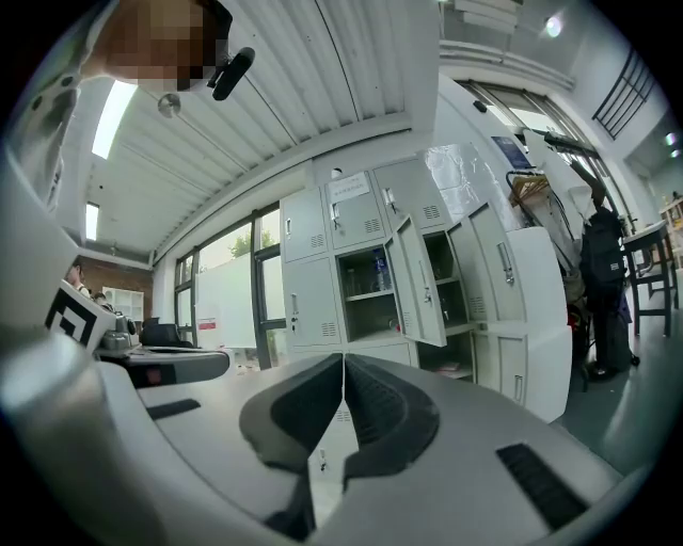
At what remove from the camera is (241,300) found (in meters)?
1.946

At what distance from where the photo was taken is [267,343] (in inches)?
68.34

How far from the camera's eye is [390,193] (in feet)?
2.483

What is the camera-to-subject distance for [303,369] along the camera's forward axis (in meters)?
0.081

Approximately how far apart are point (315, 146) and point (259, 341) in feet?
7.398

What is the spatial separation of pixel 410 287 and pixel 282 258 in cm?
68.7

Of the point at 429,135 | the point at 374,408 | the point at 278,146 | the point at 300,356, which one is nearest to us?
the point at 374,408

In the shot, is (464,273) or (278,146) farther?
(278,146)

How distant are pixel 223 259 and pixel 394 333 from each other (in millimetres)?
2704

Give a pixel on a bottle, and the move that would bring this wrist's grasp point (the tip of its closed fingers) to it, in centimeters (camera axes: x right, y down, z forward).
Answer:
(379, 269), offset (19.0, -7.8, 69.2)

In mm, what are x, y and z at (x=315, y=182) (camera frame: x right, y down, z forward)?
(-281, -932, 1503)

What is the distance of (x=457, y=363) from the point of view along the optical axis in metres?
0.674

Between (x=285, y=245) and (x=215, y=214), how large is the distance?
2028 mm

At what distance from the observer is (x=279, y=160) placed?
156.1 cm

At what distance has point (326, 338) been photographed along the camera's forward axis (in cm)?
73.3

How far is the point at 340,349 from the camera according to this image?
705 mm

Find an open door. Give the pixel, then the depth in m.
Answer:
(422, 280), 0.486 m

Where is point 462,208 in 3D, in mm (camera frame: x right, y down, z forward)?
(623, -343, 694)
